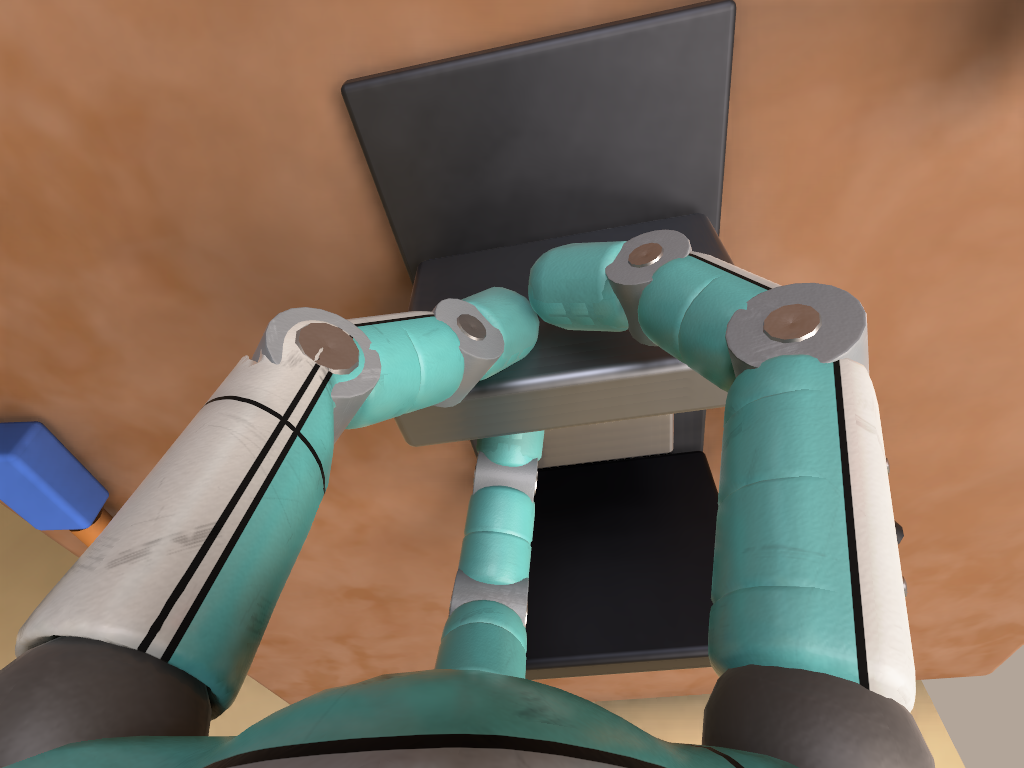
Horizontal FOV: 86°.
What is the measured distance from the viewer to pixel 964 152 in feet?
0.521

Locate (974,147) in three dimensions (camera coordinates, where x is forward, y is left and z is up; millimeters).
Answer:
(158, -132, 68)

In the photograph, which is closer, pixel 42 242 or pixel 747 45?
pixel 747 45

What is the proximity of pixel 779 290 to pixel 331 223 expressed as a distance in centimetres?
13.8

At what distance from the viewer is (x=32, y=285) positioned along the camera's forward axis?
18.8cm

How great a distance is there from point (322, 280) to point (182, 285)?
0.158 ft

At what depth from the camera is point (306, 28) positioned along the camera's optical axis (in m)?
0.137

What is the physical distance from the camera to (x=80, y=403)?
22.8 cm

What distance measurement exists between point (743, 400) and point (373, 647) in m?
0.403

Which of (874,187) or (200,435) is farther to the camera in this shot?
(874,187)

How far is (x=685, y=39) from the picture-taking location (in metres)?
0.135

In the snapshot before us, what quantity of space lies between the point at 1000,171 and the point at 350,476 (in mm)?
264

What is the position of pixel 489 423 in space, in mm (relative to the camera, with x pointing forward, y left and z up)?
(133, 5, -9)

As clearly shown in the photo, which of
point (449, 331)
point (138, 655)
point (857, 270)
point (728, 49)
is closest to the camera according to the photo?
point (138, 655)

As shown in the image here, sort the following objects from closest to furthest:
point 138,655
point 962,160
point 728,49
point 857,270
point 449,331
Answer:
point 138,655 → point 449,331 → point 728,49 → point 962,160 → point 857,270

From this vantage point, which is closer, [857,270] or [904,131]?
[904,131]

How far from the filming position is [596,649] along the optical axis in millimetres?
189

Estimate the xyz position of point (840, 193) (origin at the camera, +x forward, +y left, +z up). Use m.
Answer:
(0.167, -0.099, 0.058)

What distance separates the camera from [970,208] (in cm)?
17.1

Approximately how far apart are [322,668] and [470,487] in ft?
0.880

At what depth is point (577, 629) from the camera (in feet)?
0.640

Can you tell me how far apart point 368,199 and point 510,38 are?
6.0cm

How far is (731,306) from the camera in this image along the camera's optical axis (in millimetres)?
84
